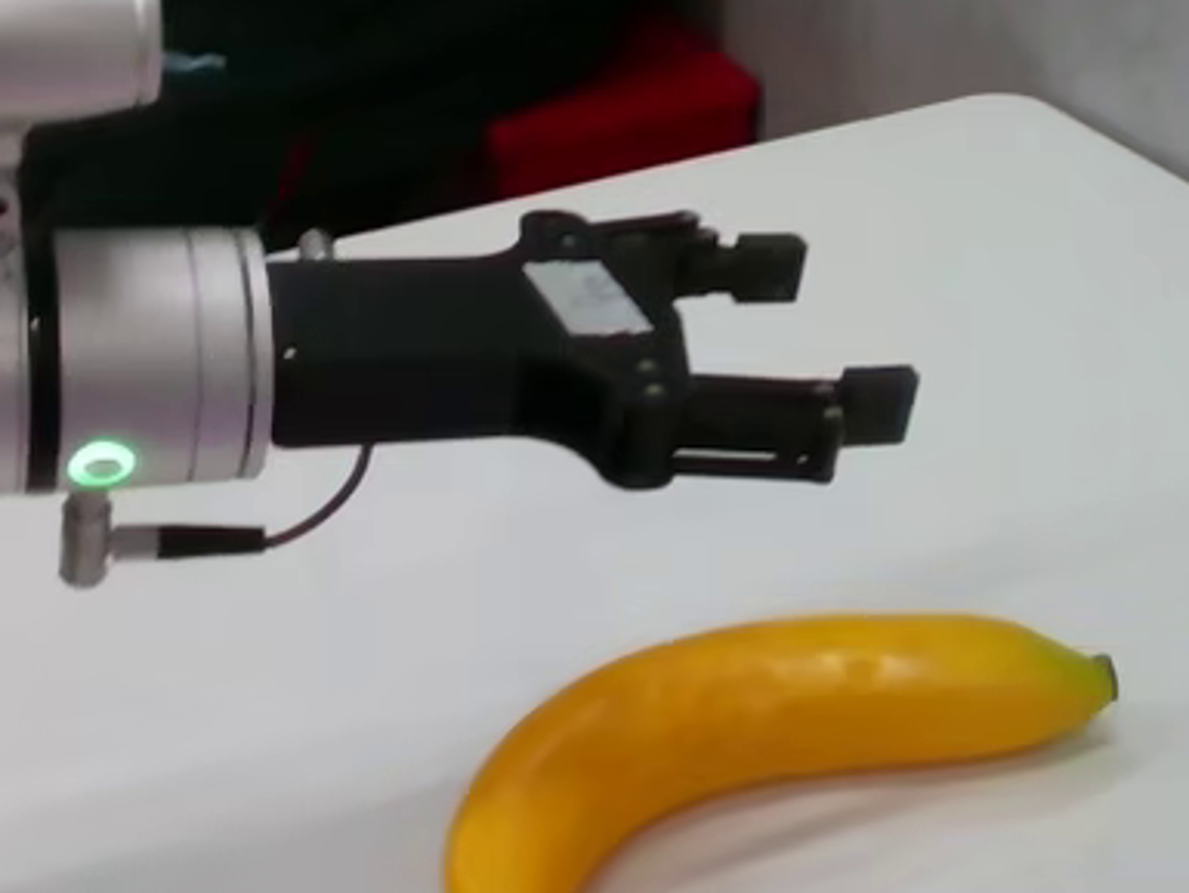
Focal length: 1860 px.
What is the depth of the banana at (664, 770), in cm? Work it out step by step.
True size ≈ 17.0 cm
Edge pixels: (443, 859), (1023, 628)
Size in pixels = √((1023 − 443)² + (859 − 628)²) = 624 px
Distance = focal length × true size ÷ size in pixels = 1860 × 17.0 ÷ 624 = 50.7 cm
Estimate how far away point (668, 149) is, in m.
1.314
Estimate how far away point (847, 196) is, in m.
0.860
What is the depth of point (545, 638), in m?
0.593
